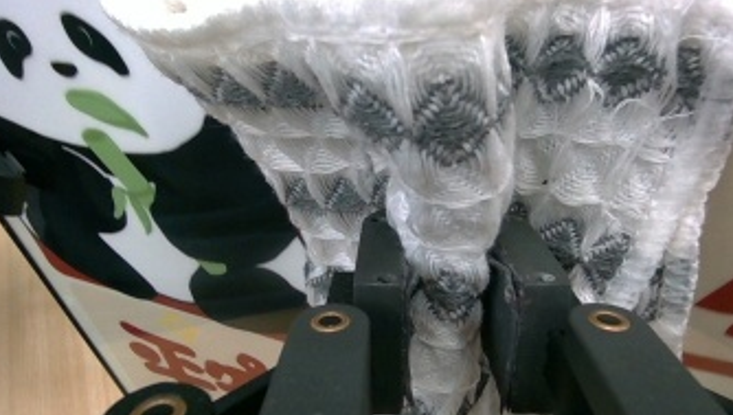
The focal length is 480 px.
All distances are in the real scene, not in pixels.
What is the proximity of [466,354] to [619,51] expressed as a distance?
0.187 ft

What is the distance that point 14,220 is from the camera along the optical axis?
0.652ft

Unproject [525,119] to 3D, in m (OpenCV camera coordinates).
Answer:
(0.027, -0.015, 0.079)

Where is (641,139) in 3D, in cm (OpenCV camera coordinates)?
(4.6, -1.1, 7.6)

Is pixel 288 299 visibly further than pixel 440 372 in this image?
Yes

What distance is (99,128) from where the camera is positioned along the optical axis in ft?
0.48

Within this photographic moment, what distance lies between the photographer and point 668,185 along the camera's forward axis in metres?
0.08

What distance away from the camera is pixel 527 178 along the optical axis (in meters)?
0.09

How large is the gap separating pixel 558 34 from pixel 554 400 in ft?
0.18

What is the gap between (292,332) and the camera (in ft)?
0.22

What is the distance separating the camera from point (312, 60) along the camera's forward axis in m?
0.07

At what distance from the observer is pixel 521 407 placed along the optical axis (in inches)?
2.97

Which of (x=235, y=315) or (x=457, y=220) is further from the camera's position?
(x=235, y=315)

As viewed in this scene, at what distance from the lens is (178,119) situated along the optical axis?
5.21 inches

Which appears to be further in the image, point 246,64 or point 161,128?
point 161,128

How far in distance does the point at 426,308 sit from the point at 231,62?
0.05m

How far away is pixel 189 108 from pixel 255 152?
0.05m

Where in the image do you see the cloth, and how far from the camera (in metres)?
[433, 99], 0.067 metres
